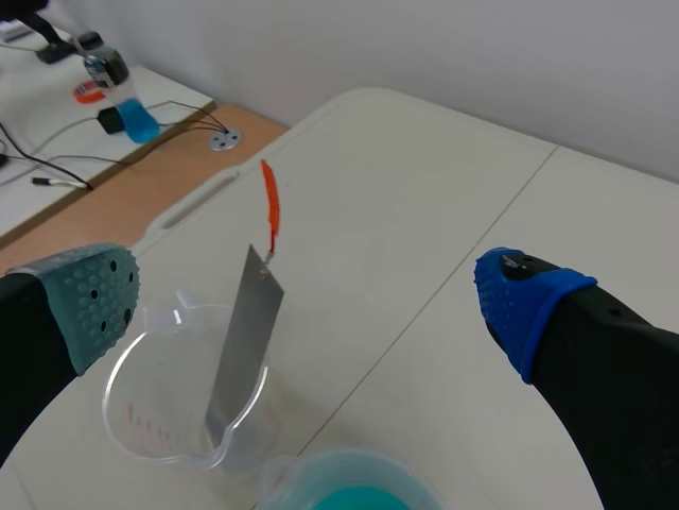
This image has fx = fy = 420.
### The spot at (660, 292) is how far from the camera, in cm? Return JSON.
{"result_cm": 33.2}

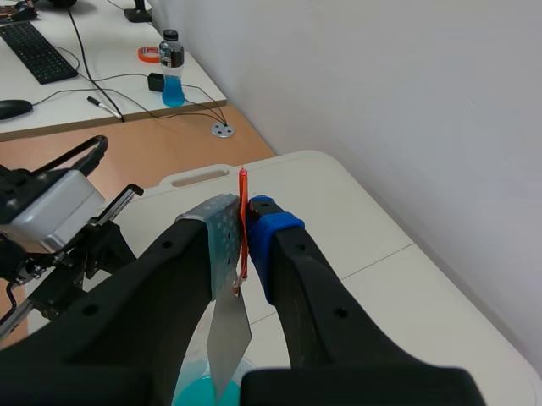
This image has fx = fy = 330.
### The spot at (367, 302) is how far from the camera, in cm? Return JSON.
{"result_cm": 49.1}

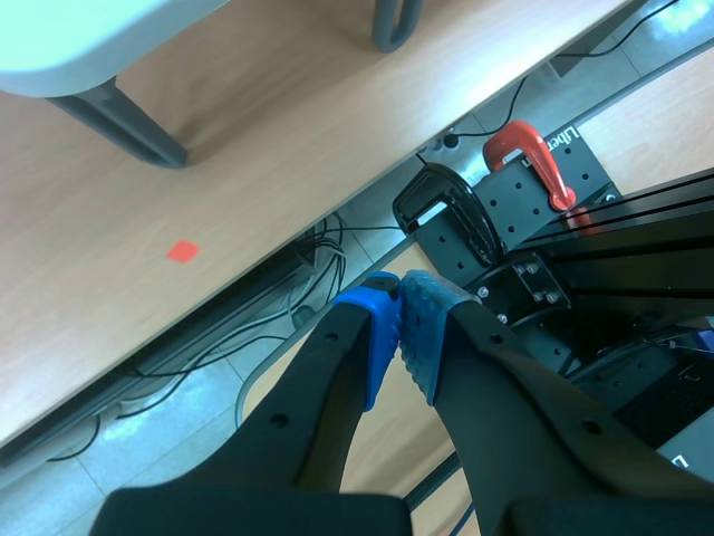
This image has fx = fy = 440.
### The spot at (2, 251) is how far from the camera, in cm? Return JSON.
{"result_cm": 41.2}

